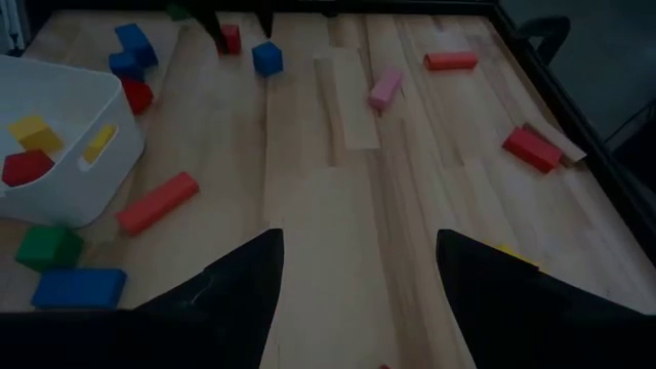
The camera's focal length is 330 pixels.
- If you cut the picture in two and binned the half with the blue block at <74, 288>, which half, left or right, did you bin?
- left
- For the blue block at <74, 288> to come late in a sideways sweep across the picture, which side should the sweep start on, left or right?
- right
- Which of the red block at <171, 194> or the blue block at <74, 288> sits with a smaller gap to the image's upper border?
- the red block
